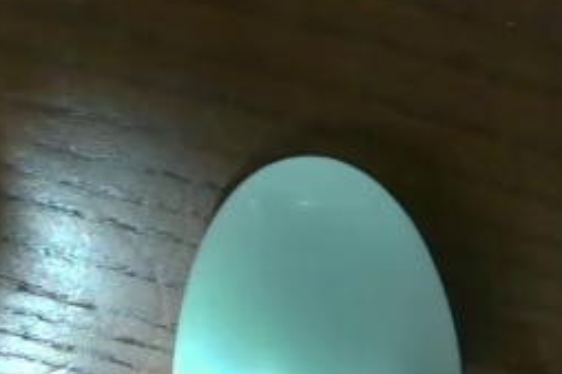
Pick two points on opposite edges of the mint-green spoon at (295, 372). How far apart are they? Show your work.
True size ≈ 3.3 cm
Edges: (175, 372), (459, 372)
Apparent size = 459 - 175 = 284 px
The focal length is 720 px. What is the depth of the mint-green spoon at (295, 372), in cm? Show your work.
Distance from the camera = focal length * true size / apparent size = 720 * 3.3 / 284 = 8.4 cm
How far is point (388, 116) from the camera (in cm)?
7.5
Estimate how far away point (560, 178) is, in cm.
7.8
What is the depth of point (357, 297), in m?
0.078
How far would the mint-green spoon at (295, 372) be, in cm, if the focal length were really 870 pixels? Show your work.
Distance from the camera = focal length * true size / apparent size = 870 * 3.3 / 284 = 10.1 cm
